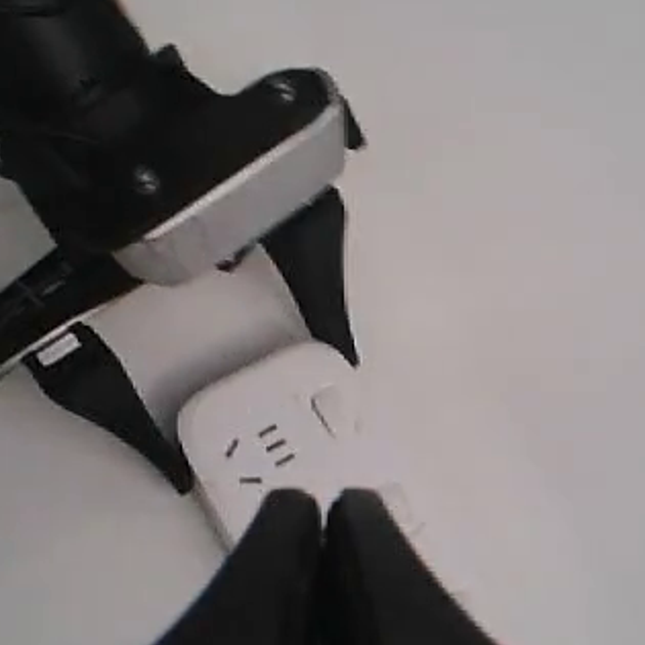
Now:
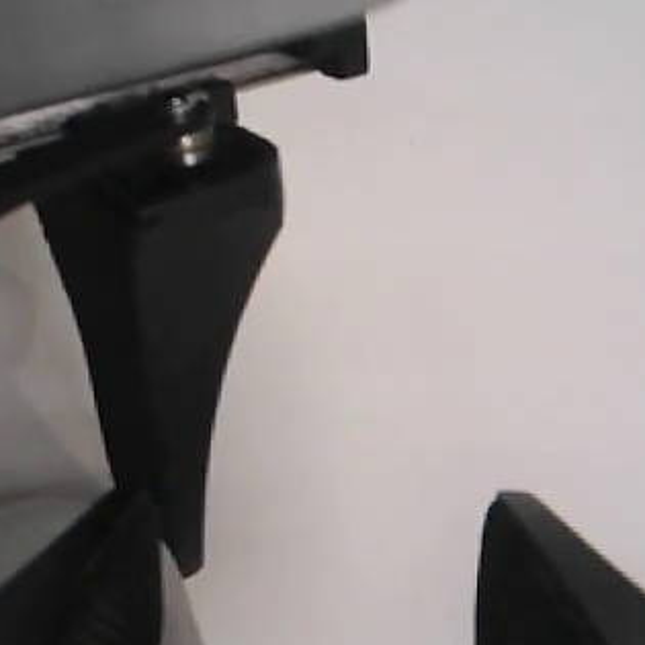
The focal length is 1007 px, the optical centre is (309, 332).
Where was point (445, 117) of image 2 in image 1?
[439, 125]
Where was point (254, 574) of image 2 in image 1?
[383, 371]
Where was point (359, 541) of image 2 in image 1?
[429, 348]
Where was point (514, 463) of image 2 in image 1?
[505, 297]
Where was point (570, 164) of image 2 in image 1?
[517, 129]
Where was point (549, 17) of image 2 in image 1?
[493, 42]
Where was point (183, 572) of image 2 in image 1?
[348, 366]
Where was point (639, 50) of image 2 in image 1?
[553, 44]
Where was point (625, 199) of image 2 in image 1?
[553, 140]
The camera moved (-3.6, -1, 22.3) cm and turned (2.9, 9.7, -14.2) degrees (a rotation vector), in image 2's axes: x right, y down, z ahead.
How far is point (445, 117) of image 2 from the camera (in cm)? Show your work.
Same point in image 1: (439, 125)
Lens distortion: small
Corrected for the turn = (439, 125) rotated by (-2.9, -9.7, 14.2) degrees = (309, 196)
Disparity in x = 309 - 445 = -136 px
Pixels from centre = 309 - 309 = 0 px
Depth = (focal length * move right - pixels from centre * move ahead) / disparity = (1007 * (-3.6) - 0 * 22.3) / (-136) = (-3625.2 - 0) / (-136) = -3625.2 / (-136) = 26.7 cm
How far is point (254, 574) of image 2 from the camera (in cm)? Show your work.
Same point in image 1: (383, 371)
Lens distortion: small
Corrected for the turn = (383, 371) rotated by (-2.9, -9.7, 14.2) degrees = (195, 418)
Disparity in y = 418 - 574 = -156 px
Pixels from centre = 418 - 332 = 86 px
Depth = (focal length * move down - pixels from centre * move ahead) / disparity = (1007 * (-1) - 86 * 22.3) / (-156) = (-1007 - 1917.8) / (-156) = -2924.8 / (-156) = 18.7 cm
